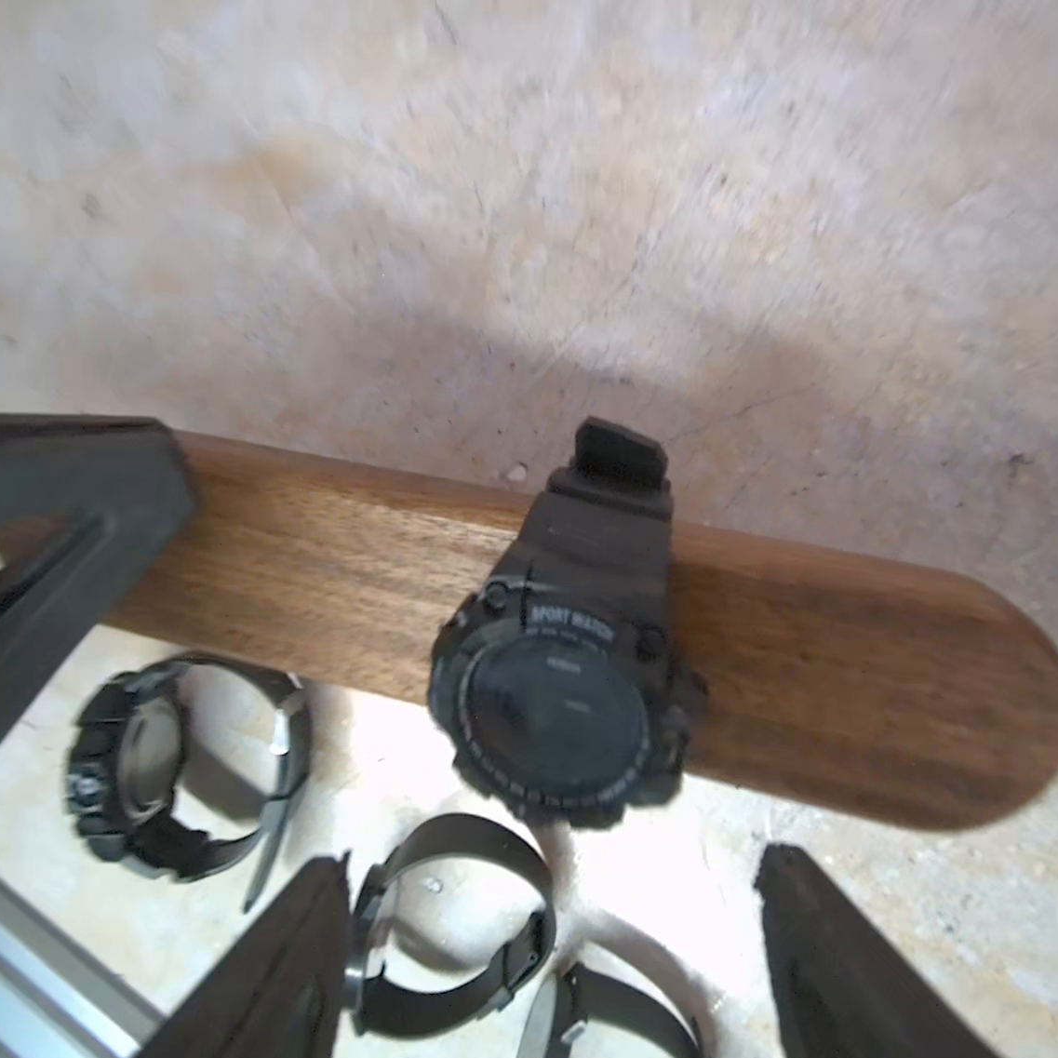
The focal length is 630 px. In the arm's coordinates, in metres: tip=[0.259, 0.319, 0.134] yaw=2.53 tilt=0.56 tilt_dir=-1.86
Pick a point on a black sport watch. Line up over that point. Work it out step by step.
Black sport watch: pixel (569, 700)
Spot straight below the gripper: (580, 831)
Offset right in the image ≈ -0.001 m
Offset up in the image ≈ 0.026 m
Image right, in the arm's axes = (cos(yaw), sin(yaw)) = (cos(2.53), sin(2.53)) = (-0.819, 0.574)
Image up, in the arm's axes = (-sin(yaw), cos(yaw)) = (-0.574, -0.819)
Move = offset right * image right + offset up * image up = -0.001 * (-0.819, 0.574) + 0.026 * (-0.574, -0.819) = (-0.014, -0.022) m
Target = tip + move = (0.259, 0.319) + (-0.014, -0.022) = (0.245, 0.297) m
Length of the move = sqrt((-0.014)^2 + (-0.022)^2) = 0.026 m
Lined up to begin with (within 0.02 m)? 0.026 >= 0.02, so no
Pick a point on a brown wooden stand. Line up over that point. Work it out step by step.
Brown wooden stand: pixel (891, 691)
Spot straight below the gripper: (580, 831)
Offset right in the image ≈ 0.059 m
Offset up in the image ≈ 0.027 m
Image right, in the arm's axes = (cos(yaw), sin(yaw)) = (cos(2.53), sin(2.53)) = (-0.819, 0.574)
Image up, in the arm's axes = (-sin(yaw), cos(yaw)) = (-0.574, -0.819)
Move = offset right * image right + offset up * image up = 0.059 * (-0.819, 0.574) + 0.027 * (-0.574, -0.819) = (-0.064, 0.012) m
Target = tip + move = (0.259, 0.319) + (-0.064, 0.012) = (0.195, 0.331) m
Length of the move = sqrt((-0.064)^2 + 0.012^2) = 0.065 m
Lined up to begin with (within 0.02 m)? 0.065 >= 0.02, so no
